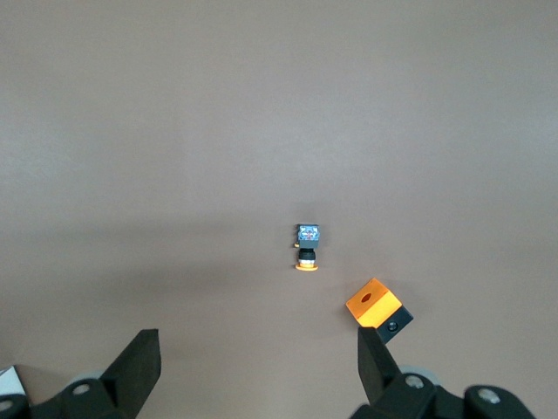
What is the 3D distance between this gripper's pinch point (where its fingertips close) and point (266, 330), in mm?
463

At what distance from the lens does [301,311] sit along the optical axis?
60.0cm

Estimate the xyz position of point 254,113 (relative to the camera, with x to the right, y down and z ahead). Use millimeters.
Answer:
(-45, -161, 560)

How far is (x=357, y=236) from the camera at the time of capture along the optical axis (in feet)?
1.942

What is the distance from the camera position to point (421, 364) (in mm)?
624

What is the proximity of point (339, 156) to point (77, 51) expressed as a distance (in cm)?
45.8

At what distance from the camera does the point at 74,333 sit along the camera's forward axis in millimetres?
579

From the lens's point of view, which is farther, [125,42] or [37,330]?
[37,330]

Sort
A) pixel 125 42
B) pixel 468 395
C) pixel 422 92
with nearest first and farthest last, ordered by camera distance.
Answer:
pixel 468 395
pixel 125 42
pixel 422 92

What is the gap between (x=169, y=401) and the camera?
603 mm

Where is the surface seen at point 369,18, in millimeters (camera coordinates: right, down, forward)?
(146, -319, 555)

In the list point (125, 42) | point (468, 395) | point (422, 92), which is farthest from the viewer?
point (422, 92)

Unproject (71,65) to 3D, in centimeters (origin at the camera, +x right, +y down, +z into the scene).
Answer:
(-33.6, -23.4, 53.6)

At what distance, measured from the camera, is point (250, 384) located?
0.609 m

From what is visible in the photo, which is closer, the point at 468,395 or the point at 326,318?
the point at 468,395

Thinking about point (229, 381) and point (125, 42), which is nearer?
point (125, 42)

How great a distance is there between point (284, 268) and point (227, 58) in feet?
1.196

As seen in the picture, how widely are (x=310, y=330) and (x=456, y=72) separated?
51.5 centimetres

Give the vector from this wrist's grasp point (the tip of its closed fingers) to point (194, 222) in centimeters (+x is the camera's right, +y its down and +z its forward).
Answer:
(-13.6, -4.1, 40.9)

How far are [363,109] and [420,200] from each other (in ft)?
0.616

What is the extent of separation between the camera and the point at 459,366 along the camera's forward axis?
0.629 meters

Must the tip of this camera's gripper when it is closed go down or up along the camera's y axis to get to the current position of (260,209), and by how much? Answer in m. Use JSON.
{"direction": "up", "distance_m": 0.063}

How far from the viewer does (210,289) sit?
58.6cm

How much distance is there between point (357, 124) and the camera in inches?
22.52

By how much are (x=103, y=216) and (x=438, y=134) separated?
588mm

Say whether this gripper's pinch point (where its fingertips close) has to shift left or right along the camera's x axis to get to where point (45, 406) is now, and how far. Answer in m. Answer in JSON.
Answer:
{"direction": "left", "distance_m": 0.063}

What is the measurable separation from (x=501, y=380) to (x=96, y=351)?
2.459ft
